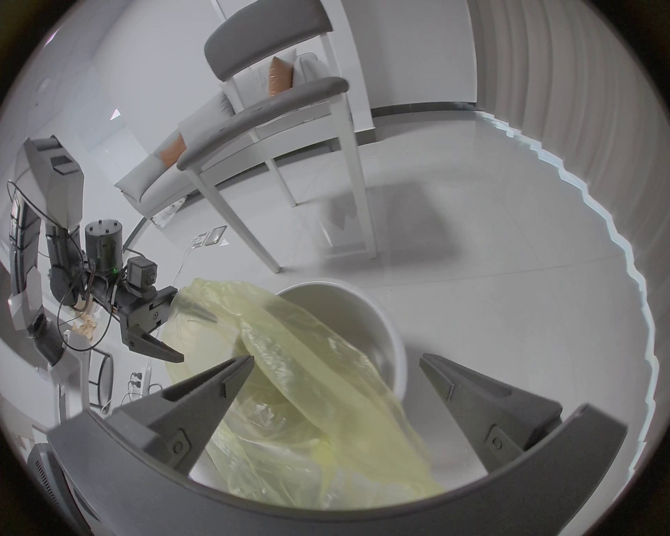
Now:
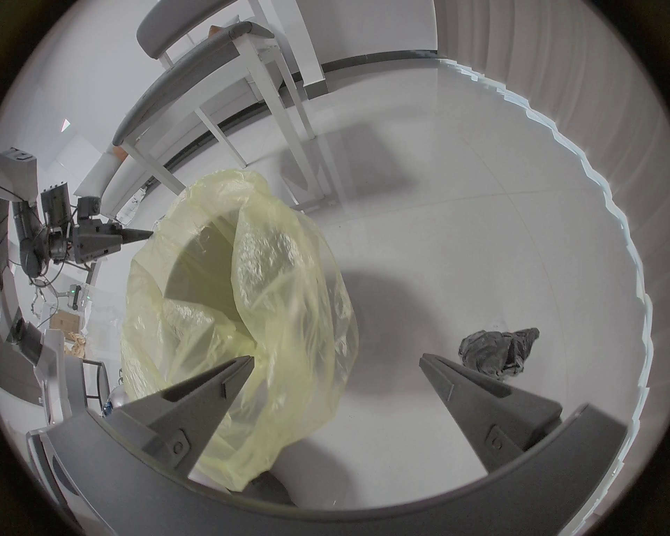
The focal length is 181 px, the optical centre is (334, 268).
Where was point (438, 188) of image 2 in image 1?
[482, 261]
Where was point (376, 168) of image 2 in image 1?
[426, 233]
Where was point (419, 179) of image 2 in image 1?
[465, 250]
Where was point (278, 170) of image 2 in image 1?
[329, 218]
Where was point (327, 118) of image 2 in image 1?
[377, 170]
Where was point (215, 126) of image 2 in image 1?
[271, 159]
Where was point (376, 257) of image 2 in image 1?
[422, 325]
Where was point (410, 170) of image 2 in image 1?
[457, 239]
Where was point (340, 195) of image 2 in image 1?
[392, 258]
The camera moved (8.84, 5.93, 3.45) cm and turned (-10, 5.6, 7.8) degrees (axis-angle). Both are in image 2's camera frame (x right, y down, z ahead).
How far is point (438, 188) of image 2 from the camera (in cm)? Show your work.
Match in image 1: (482, 261)
Lens distortion: too large to triangulate
Depth ≈ 40.9 cm
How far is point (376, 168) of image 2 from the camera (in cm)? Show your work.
Match in image 1: (426, 233)
Lens distortion: too large to triangulate
Depth ≈ 48.8 cm
